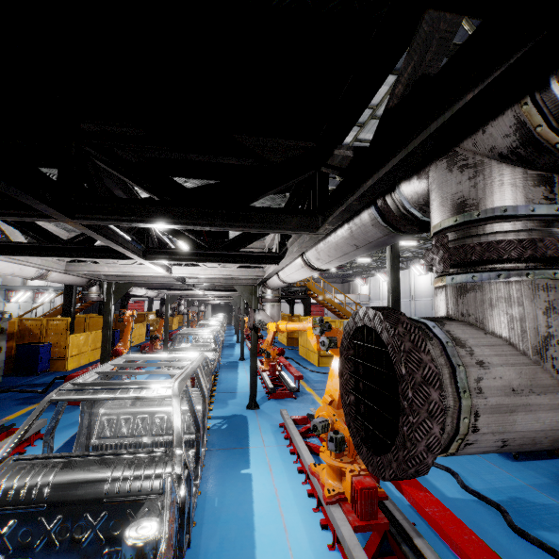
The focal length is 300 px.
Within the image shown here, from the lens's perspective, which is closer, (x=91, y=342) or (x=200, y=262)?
(x=200, y=262)

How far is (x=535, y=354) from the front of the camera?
100cm

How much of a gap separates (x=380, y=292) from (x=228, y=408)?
40648mm

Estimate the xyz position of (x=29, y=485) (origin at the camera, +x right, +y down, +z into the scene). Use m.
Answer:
(-2.12, 1.75, 2.54)

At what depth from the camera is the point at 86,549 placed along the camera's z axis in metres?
2.47

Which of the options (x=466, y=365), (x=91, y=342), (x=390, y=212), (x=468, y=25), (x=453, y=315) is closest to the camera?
(x=466, y=365)

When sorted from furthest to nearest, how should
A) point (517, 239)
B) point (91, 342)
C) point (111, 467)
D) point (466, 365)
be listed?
point (91, 342) → point (111, 467) → point (517, 239) → point (466, 365)

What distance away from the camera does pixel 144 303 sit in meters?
54.8

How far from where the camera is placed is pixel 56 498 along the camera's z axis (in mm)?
2527

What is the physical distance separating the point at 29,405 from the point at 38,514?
773 centimetres

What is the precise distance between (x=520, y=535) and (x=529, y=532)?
0.65ft

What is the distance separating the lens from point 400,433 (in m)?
0.91

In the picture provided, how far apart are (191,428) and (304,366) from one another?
10035mm

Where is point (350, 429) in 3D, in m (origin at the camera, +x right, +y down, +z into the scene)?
(0.30, 0.63, 1.27)

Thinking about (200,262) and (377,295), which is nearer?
(200,262)

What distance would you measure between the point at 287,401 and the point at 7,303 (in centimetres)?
3276

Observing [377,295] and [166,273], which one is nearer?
[166,273]

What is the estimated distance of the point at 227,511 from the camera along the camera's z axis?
4.09 metres

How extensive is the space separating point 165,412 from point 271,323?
2.34 meters

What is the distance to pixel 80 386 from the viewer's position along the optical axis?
3535mm

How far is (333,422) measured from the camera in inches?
167

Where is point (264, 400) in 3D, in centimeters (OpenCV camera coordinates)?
(-46, 364, 908)

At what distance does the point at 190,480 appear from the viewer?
9.68 feet
